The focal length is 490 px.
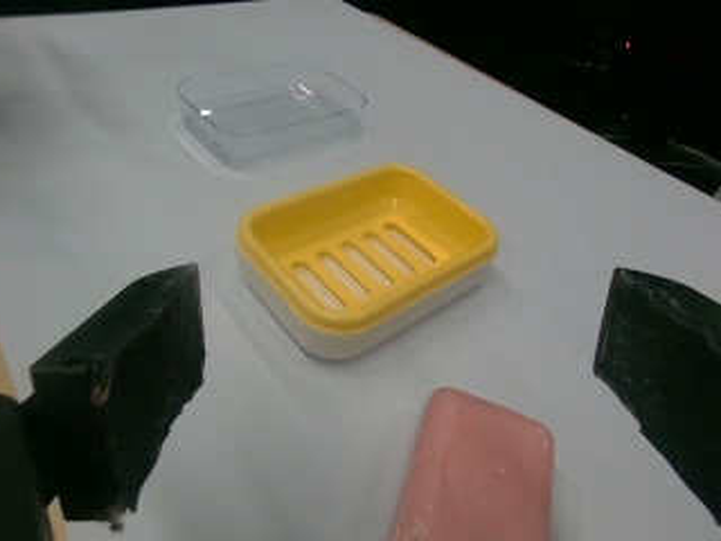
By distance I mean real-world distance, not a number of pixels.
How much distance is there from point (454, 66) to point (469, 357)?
0.403 m

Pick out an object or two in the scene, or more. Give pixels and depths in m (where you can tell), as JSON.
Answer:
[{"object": "pink soap bar", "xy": [478, 469], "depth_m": 0.182}, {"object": "yellow slotted soap dish", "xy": [370, 258], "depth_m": 0.285}, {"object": "clear plastic lid", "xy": [273, 109]}]

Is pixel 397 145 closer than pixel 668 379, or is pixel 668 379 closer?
pixel 668 379

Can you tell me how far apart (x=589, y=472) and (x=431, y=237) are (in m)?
0.151

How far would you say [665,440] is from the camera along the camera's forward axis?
0.079m

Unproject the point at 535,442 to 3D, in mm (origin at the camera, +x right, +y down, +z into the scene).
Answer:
(69, 68, 194)

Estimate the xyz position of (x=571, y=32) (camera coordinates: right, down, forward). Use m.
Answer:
(0.663, -0.750, 1.546)

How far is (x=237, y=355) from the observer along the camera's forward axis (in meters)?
0.237

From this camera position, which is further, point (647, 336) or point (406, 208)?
point (406, 208)

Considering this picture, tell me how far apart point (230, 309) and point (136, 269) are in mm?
61

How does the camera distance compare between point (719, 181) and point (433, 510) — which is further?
point (719, 181)

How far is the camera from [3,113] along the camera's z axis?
35.5 centimetres

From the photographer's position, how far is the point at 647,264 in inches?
13.28

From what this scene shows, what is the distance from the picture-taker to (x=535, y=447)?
7.59 inches

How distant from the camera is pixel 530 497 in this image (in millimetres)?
178

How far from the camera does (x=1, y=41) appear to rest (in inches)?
17.30

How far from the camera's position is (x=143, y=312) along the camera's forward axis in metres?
0.067

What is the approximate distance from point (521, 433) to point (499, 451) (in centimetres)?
1.4
